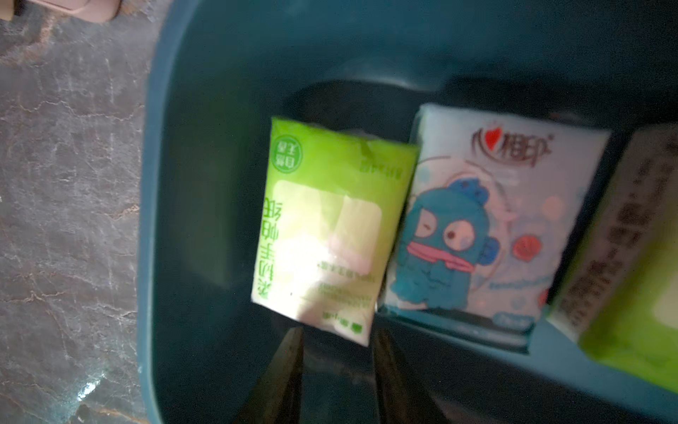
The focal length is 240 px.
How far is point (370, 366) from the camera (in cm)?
12.4
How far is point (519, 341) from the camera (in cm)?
8.1
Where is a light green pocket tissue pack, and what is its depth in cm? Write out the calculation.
Position in the image: (327, 227)
Endpoints: (306, 324), (345, 133)
Span in the image = sqrt((345 - 306)^2 + (324 - 133)^2) = 195 px
Real span: about 6.9 cm
Depth = focal length * real span / span in the image = 240 * 6.9 / 195 = 8.5 cm
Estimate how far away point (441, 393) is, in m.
0.119
